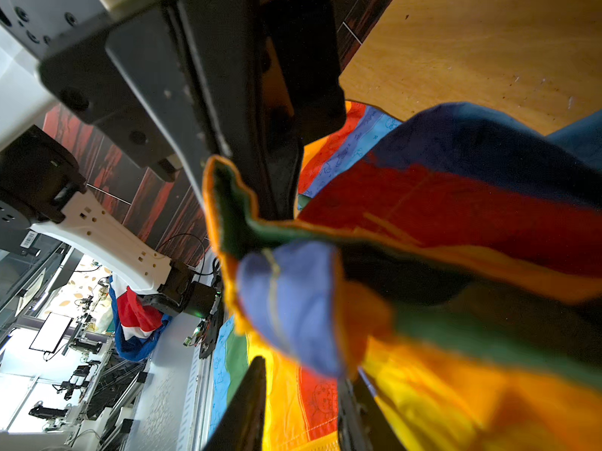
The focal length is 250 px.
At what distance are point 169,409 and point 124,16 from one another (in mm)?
636

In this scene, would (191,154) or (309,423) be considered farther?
(309,423)

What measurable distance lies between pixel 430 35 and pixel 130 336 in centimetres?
111.7

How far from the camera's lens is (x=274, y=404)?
0.270 meters

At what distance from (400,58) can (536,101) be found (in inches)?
9.18

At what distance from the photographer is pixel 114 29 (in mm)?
70

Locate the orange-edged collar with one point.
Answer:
(225,203)

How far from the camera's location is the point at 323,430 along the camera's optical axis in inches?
8.37

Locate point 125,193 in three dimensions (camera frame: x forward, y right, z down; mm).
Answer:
(723, -519, -89)

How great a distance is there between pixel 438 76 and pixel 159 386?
32.37 inches

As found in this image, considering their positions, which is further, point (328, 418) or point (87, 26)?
point (328, 418)

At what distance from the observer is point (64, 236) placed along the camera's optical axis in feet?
1.040

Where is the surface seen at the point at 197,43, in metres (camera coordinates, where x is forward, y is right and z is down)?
(0.060, -0.025, -0.041)

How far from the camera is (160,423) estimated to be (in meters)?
0.516

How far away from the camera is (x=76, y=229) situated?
0.320m

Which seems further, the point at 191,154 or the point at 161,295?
the point at 161,295

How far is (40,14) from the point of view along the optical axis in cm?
13.3

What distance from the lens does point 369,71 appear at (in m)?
0.443
